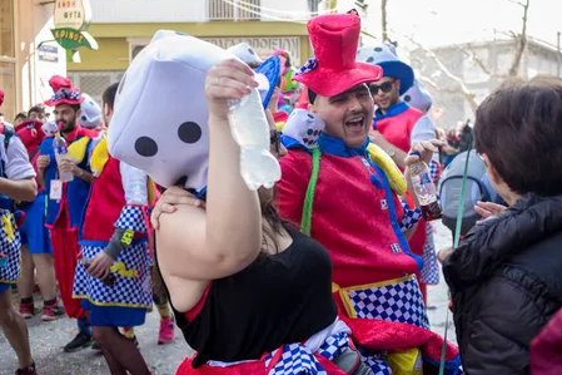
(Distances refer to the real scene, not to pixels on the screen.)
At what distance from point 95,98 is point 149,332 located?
59.6 ft

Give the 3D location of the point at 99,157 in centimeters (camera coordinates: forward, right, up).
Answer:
(523, -129, 22)

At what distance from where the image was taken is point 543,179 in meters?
1.75

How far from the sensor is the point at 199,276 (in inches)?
74.6

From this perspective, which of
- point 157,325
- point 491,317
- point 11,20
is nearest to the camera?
point 491,317

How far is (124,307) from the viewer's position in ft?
16.0

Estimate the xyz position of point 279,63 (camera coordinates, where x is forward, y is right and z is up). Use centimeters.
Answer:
(239, 0, 41)

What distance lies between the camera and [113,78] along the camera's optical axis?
928 inches

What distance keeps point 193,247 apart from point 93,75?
22.9 m

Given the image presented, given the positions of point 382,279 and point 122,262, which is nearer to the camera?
point 382,279

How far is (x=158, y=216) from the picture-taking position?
201 centimetres

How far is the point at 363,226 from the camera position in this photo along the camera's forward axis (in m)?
2.83

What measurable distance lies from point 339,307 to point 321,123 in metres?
0.72

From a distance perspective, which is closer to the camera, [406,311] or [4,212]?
[406,311]

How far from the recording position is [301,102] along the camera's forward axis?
320 centimetres

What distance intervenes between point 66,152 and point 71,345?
1.63m

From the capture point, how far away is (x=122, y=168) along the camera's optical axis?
4882 mm

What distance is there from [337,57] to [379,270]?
87cm

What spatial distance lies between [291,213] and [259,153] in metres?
1.16

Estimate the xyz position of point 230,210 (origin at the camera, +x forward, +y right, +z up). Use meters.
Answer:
(1.70, -0.12, -0.05)

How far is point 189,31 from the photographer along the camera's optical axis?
23.4 m

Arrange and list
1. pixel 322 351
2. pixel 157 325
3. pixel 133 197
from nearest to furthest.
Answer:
pixel 322 351, pixel 133 197, pixel 157 325

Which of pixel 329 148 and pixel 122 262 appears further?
pixel 122 262
